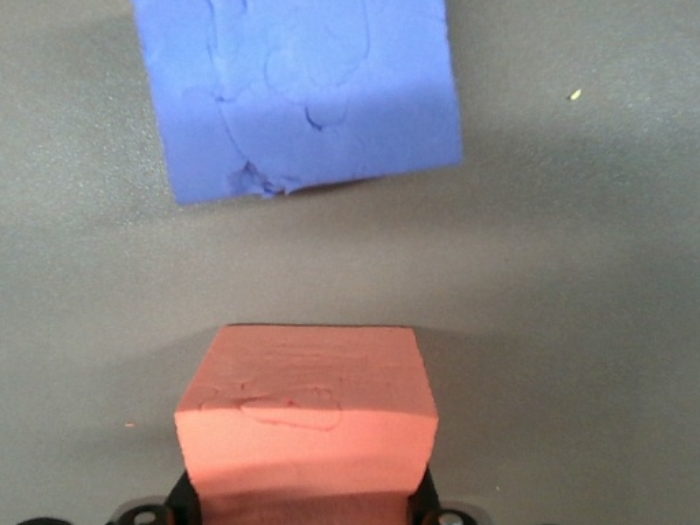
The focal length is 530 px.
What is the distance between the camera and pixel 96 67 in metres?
0.16

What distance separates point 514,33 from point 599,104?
34 millimetres

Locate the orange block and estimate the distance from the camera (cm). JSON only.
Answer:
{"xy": [306, 472], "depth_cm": 12.5}

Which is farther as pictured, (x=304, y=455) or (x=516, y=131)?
(x=516, y=131)

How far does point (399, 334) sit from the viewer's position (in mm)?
173

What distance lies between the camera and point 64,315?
17.6cm

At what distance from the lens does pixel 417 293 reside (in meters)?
0.18

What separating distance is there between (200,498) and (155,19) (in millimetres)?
108

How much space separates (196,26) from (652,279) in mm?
159

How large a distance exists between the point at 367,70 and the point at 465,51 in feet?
0.23

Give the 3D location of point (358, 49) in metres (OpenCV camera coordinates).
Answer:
(0.002, -0.042, 0.107)

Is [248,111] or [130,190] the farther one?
[130,190]

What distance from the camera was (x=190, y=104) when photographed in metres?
0.11

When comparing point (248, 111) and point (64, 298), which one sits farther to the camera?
point (64, 298)

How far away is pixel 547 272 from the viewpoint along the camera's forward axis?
0.578ft

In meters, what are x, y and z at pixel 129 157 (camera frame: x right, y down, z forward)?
(-0.069, -0.033, 0.167)

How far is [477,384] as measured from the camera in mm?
183

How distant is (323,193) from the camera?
0.17m
